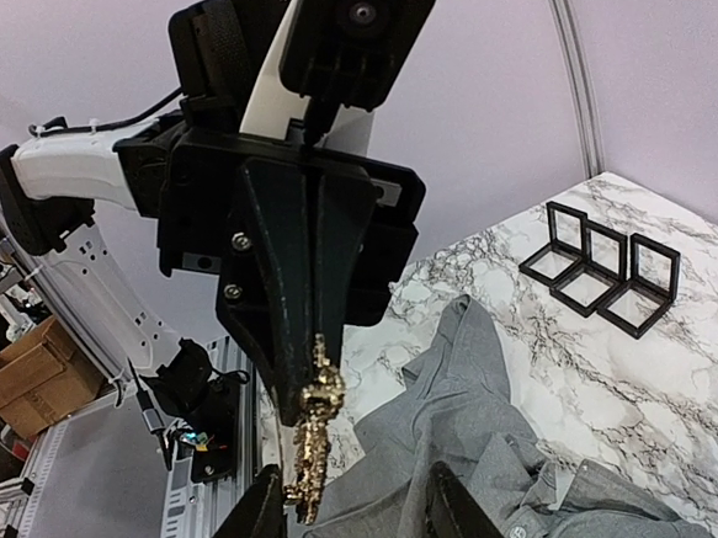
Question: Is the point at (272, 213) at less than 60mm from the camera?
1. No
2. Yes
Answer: 1

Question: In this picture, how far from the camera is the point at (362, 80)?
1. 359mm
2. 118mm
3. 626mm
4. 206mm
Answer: 2

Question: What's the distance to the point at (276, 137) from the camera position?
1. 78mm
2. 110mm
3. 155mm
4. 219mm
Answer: 3

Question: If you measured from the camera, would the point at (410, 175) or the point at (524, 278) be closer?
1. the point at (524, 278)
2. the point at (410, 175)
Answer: 2

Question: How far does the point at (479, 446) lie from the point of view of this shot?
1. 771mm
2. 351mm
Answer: 2

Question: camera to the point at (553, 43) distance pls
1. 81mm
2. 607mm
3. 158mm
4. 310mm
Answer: 2

